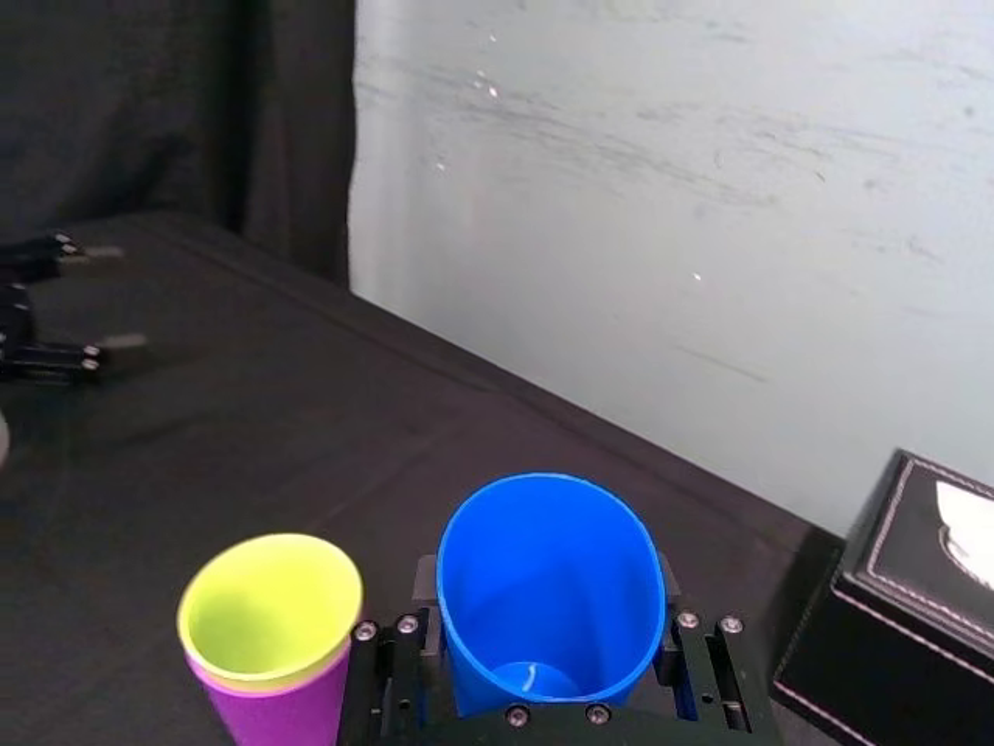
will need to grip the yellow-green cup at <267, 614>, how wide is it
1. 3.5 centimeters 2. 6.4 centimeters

2. 6.4 centimeters

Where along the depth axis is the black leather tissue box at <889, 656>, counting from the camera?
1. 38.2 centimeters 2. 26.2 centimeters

2. 26.2 centimeters

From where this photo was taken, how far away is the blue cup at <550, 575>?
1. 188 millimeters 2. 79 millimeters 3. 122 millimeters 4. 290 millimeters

1. 188 millimeters

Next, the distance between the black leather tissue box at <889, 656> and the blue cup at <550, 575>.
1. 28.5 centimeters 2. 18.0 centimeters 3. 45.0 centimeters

2. 18.0 centimeters

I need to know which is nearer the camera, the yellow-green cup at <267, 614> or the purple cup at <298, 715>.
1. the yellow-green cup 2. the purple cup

2. the purple cup

